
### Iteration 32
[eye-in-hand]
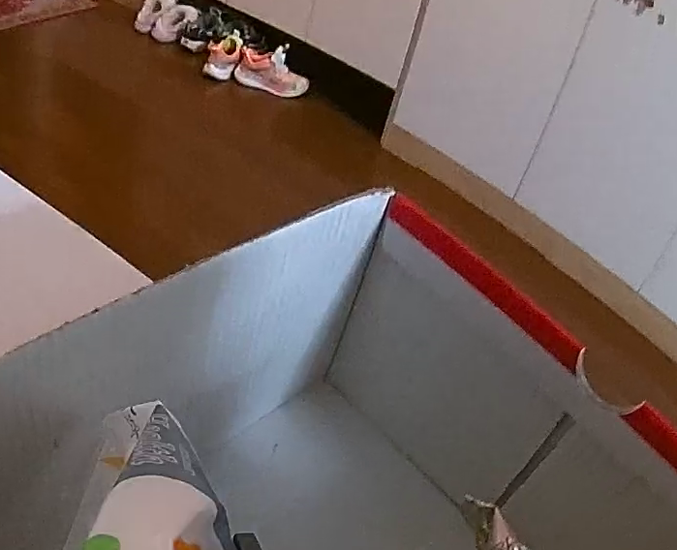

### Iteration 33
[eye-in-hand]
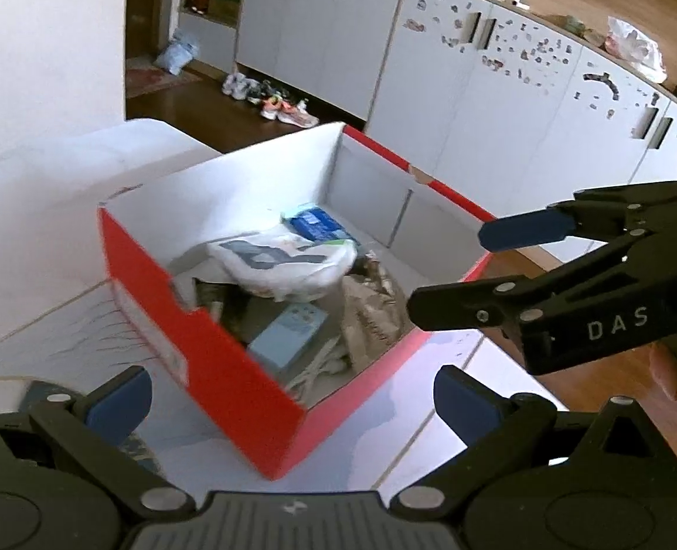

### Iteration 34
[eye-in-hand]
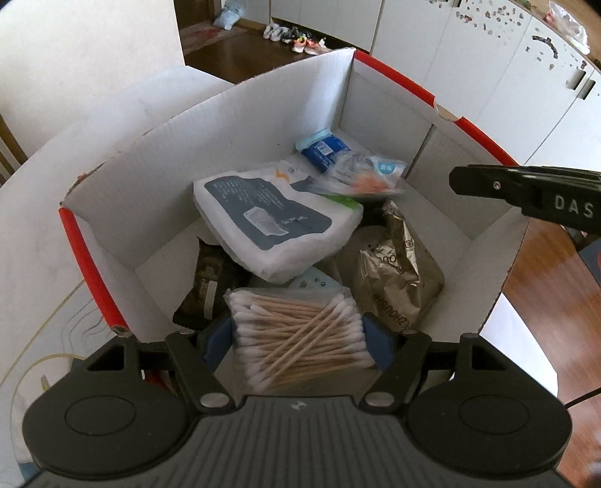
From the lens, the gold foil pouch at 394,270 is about 0.6 ft away.
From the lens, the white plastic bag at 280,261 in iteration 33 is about 1.1 ft away.
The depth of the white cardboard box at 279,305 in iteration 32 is 0.9 ft.
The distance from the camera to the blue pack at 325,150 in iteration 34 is 1.0 ft.
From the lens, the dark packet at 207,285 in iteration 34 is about 0.7 ft away.
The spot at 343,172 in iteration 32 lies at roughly 6.2 ft from the camera.
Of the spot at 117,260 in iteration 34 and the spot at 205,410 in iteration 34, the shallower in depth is the spot at 205,410 in iteration 34.
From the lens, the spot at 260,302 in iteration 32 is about 0.9 ft away.
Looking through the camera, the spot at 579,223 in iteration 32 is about 5.8 ft away.
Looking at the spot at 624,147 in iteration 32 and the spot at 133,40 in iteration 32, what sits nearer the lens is the spot at 624,147 in iteration 32.
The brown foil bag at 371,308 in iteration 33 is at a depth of 1.1 ft.
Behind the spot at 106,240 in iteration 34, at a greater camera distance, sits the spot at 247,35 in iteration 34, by 5.3 ft.
